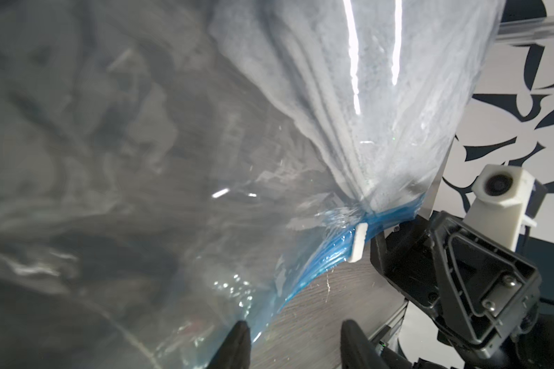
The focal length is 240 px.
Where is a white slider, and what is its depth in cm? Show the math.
Pixel: (358, 243)
Opposite edges: (353, 262), (363, 223)
Size in pixels = sqrt((363 - 353)^2 + (262 - 223)^2) = 40 px
Real size: about 3.0 cm
Depth = focal length * real size / size in pixels = 240 * 3.0 / 40 = 18.0 cm
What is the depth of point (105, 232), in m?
0.074
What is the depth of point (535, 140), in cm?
58.2
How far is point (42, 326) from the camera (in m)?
0.067
